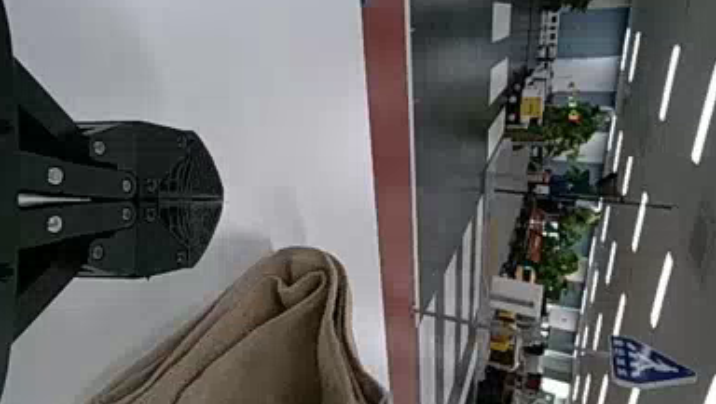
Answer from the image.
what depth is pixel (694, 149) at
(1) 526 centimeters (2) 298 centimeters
1
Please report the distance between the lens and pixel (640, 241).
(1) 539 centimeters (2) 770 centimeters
2
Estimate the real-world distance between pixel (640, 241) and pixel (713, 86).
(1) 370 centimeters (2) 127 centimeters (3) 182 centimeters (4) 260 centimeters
1
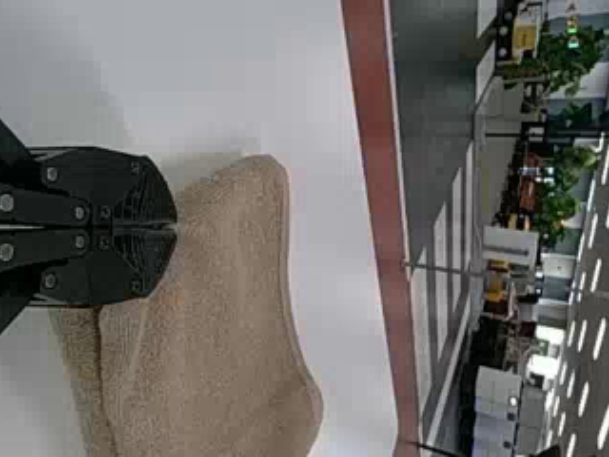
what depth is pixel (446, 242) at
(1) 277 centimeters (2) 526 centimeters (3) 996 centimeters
2
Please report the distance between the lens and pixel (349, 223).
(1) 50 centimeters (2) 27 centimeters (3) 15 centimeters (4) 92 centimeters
1
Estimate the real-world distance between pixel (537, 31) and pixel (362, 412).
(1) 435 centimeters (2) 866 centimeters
2
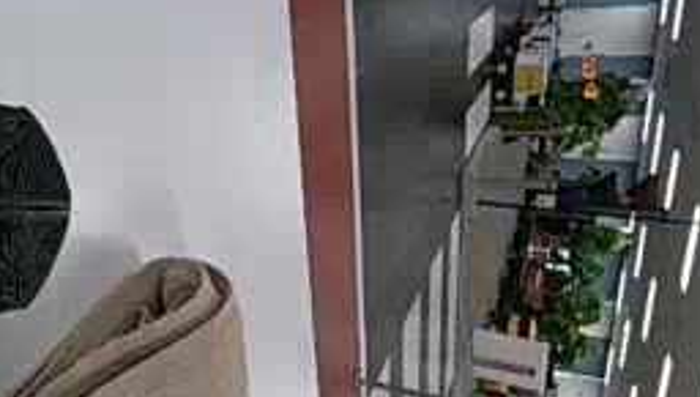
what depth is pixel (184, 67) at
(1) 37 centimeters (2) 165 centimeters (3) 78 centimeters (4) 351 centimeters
1
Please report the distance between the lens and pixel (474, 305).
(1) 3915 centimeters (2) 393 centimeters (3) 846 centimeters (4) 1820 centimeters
3
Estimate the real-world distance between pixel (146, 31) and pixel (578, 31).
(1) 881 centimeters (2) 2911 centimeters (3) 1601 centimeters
3
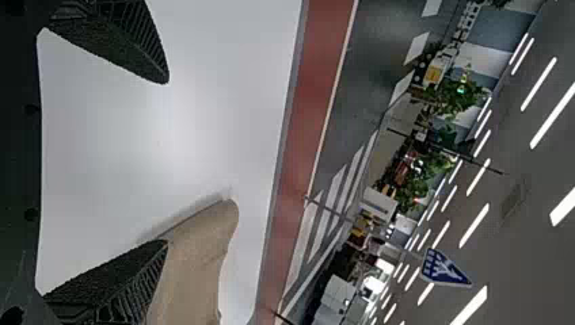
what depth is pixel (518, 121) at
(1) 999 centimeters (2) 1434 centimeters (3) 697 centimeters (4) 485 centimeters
3
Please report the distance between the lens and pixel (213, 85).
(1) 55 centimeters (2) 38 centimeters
2
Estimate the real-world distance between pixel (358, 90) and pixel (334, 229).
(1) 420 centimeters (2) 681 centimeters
1
